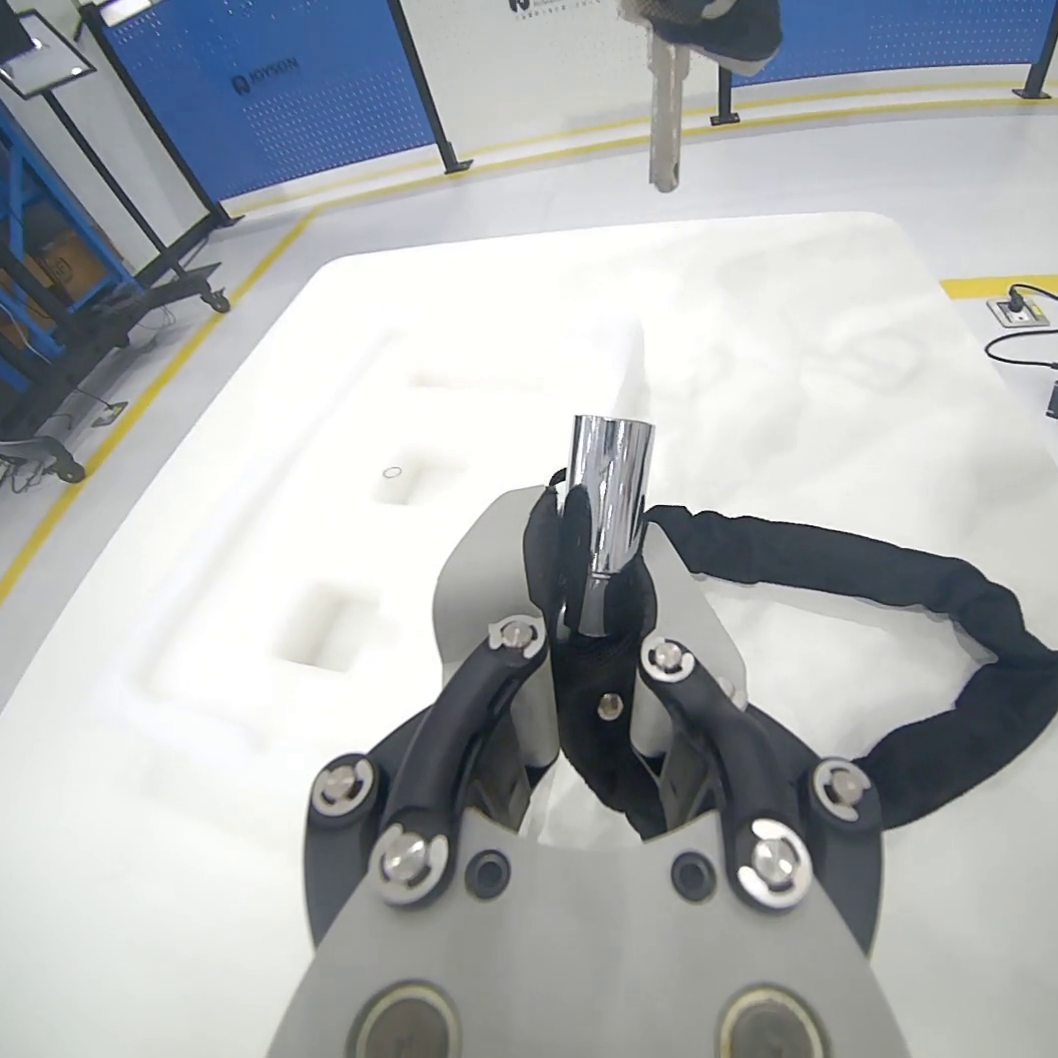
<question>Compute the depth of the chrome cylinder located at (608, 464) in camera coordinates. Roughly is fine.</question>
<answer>About 11 centimeters.</answer>
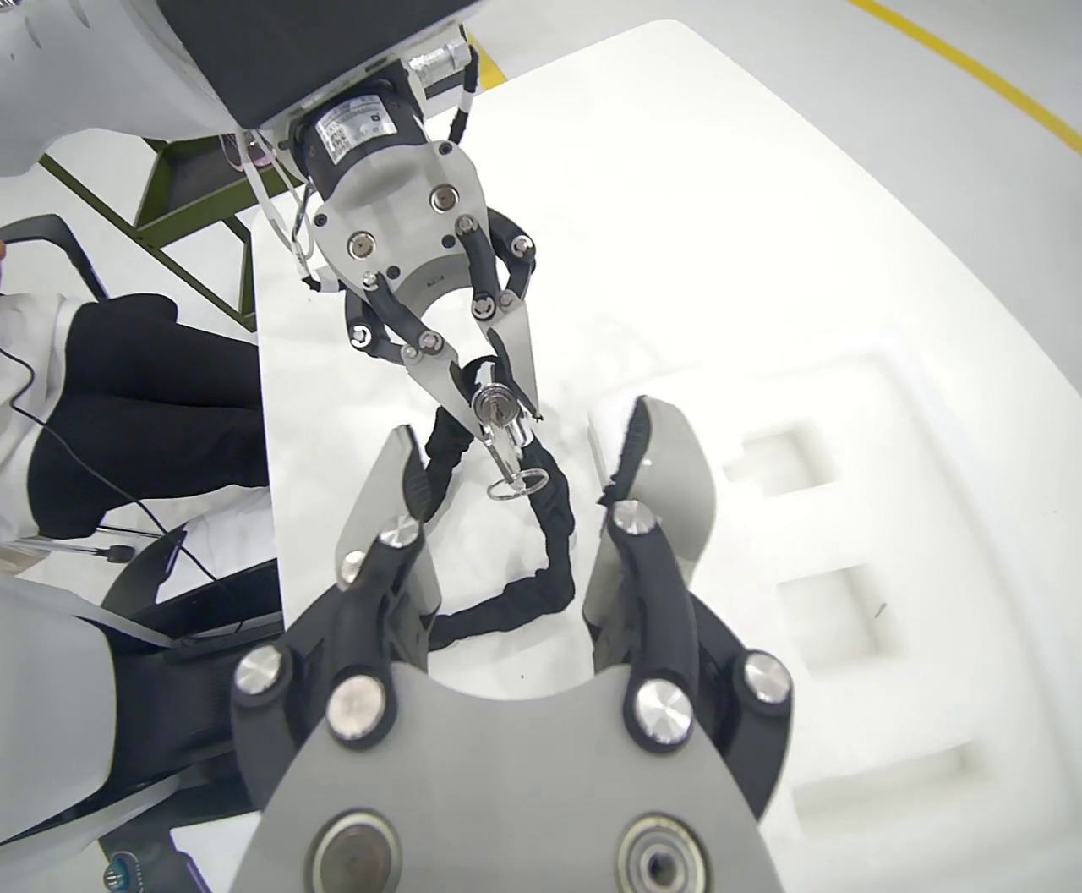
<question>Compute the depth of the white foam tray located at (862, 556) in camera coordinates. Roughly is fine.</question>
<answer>About 22 centimeters.</answer>
